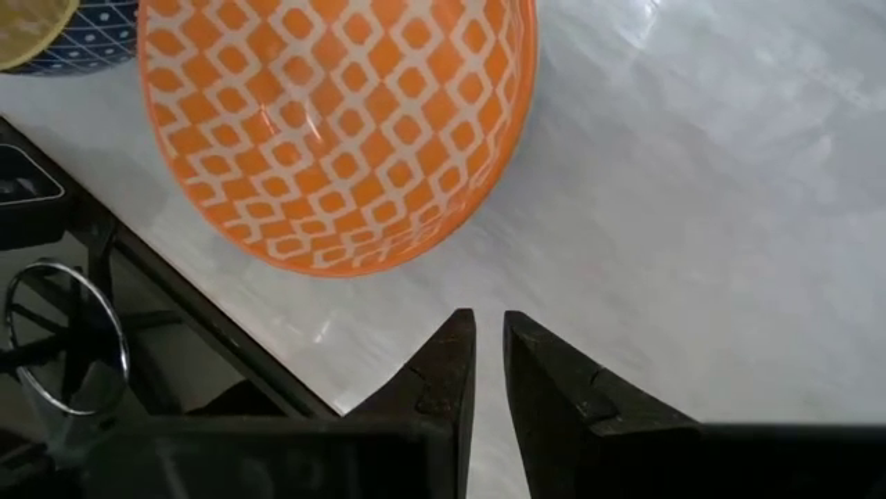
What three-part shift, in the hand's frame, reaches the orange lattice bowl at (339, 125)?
5.5 cm left, 4.1 cm up, 8.5 cm forward.
